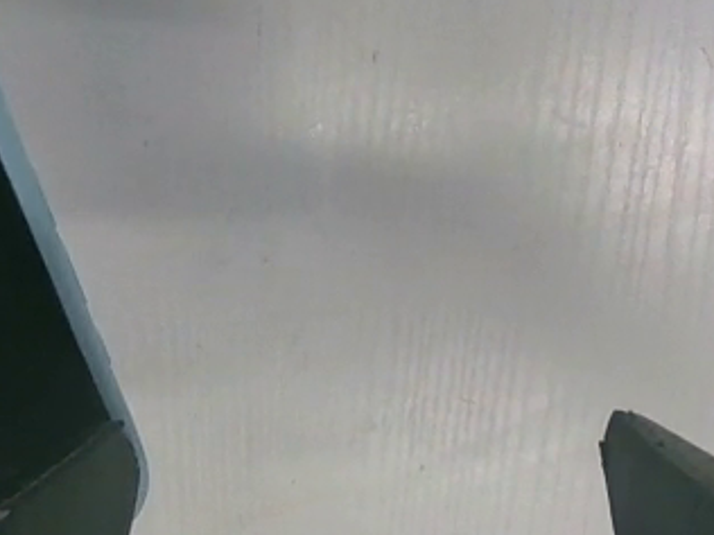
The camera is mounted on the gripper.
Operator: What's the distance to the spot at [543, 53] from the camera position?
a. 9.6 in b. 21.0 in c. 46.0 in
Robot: a. 9.6 in
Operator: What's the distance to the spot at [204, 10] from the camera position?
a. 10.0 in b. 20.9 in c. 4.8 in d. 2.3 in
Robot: a. 10.0 in
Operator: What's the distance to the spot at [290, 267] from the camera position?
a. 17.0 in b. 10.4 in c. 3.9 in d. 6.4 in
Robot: b. 10.4 in
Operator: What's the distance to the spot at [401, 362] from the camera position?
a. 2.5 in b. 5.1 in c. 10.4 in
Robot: c. 10.4 in
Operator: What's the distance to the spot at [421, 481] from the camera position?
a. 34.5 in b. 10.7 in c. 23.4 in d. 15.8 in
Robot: b. 10.7 in
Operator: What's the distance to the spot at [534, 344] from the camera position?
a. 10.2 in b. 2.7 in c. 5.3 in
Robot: a. 10.2 in
